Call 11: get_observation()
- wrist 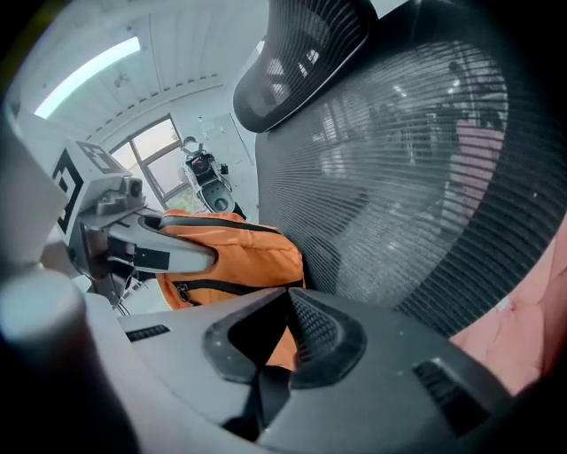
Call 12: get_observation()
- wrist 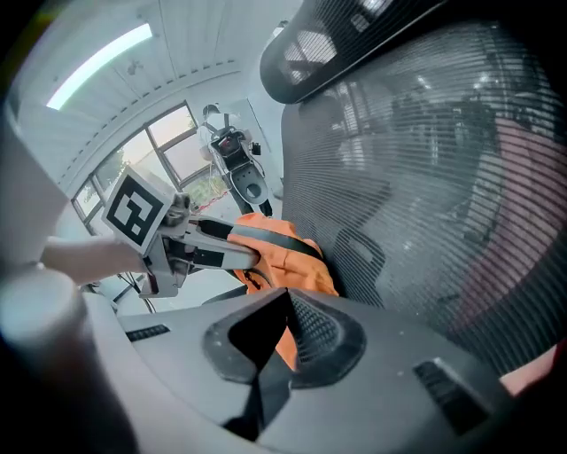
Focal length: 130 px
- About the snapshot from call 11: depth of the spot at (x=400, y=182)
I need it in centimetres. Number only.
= 8.6
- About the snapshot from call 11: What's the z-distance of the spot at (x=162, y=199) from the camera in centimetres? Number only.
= 212.0
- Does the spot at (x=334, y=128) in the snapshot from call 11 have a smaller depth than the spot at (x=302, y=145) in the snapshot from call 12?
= yes
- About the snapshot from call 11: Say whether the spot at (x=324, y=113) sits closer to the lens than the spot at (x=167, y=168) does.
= yes
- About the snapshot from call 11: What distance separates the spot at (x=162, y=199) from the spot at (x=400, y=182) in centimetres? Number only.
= 334.6
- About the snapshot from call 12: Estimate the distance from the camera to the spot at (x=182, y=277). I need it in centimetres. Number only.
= 14.1
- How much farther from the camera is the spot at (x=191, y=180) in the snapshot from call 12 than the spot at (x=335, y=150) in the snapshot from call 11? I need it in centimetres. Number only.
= 225.5
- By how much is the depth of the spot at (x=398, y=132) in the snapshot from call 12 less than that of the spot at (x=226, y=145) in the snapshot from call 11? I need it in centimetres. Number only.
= 192.2
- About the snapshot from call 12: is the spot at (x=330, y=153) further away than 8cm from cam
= yes
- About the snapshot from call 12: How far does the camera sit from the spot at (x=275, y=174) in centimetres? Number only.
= 247.1
